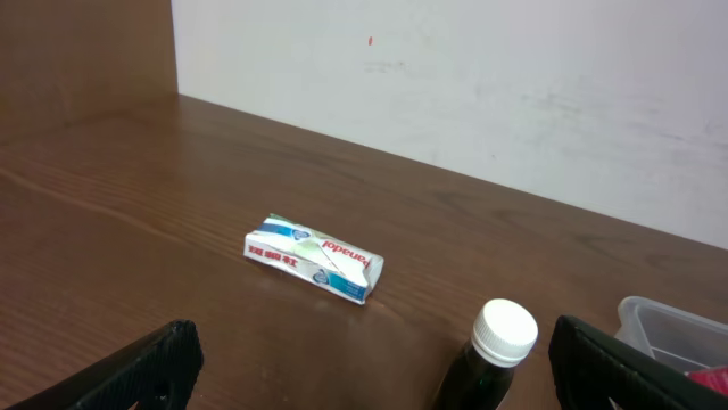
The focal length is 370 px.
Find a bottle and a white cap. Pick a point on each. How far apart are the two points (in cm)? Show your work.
Bottle: at (476, 382), depth ≈ 19.3 cm
White cap: at (504, 328), depth ≈ 18.3 cm
Difference across the image ≈ 3.3 cm
Depth difference = 19.3 - 18.3 = 1.0 cm
Distance = sqrt(difference across the image^2 + depth difference^2) = sqrt(3.3^2 + 1.0^2) = 3.4 cm
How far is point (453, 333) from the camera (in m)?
0.321
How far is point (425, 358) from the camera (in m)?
0.295
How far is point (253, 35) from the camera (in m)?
0.592
